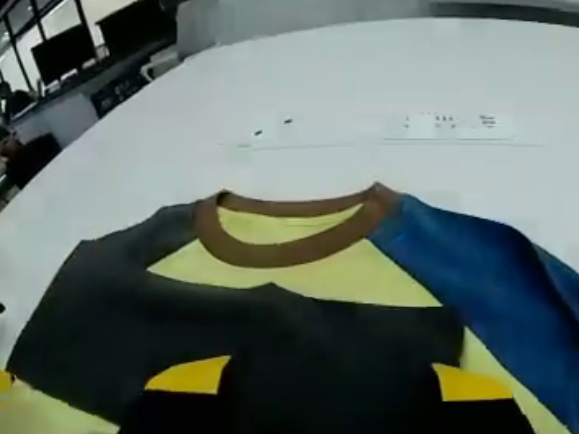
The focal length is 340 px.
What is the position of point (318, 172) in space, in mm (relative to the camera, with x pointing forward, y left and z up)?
(270, -23, 35)

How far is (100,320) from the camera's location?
19.8cm

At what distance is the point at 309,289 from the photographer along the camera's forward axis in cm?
18.1

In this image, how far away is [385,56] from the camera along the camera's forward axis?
0.482 meters

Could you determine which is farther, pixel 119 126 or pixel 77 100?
pixel 77 100

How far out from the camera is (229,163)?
32.1cm

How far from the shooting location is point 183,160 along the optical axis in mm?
354

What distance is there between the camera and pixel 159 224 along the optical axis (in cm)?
26.0

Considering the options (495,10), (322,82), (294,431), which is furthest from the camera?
(495,10)

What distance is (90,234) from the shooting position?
0.295m

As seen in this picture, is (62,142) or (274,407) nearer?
(274,407)

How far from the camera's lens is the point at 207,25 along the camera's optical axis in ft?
5.944

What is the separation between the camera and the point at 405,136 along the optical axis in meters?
0.282

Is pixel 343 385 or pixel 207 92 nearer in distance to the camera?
pixel 343 385

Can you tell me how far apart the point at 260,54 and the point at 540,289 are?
2.284 feet

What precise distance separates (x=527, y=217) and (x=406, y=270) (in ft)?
0.296

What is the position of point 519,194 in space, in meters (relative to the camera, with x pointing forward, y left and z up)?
(0.193, -0.153, 0.014)

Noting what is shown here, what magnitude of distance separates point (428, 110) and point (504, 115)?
7.9 centimetres

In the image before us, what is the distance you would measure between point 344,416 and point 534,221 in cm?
16.0

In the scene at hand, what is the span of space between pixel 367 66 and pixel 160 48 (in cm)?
216.3

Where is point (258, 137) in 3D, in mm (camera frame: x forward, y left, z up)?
(348, 33, 81)

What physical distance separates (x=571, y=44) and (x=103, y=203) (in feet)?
2.591

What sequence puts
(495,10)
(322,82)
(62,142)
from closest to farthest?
1. (322,82)
2. (495,10)
3. (62,142)
